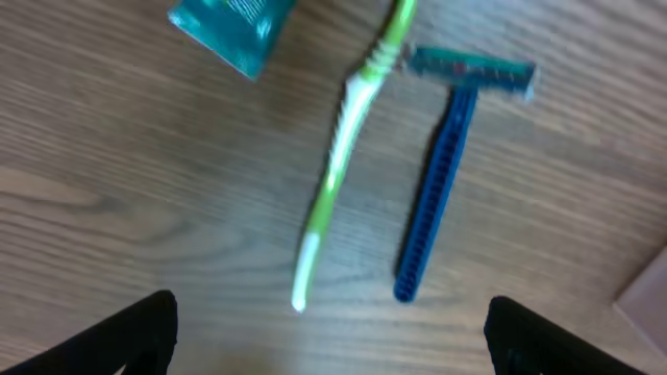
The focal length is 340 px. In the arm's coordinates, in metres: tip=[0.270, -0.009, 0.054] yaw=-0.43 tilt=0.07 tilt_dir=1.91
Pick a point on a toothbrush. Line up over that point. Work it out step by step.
Toothbrush: at (365, 82)
Spot straight below the gripper: (339, 207)
Gap right in the picture ~ 0.009 m
Gap up in the picture ~ 0.055 m
Picture right, in the arm's axes = (cos(yaw), sin(yaw)) = (cos(-0.43), sin(-0.43)) = (0.909, -0.417)
Picture up, in the arm's axes = (-sin(yaw), cos(yaw)) = (0.417, 0.909)
Move = gap right * picture right + gap up * picture up = 0.009 * (0.909, -0.417) + 0.055 * (0.417, 0.909) = (0.031, 0.046) m
New position = tip + move = (0.270, -0.009) + (0.031, 0.046) = (0.301, 0.037) m
Distance to move = sqrt(0.031**2 + 0.046**2) = 0.055 m
Lined up before moving (within 0.02 m)? 0.055 >= 0.02, so no
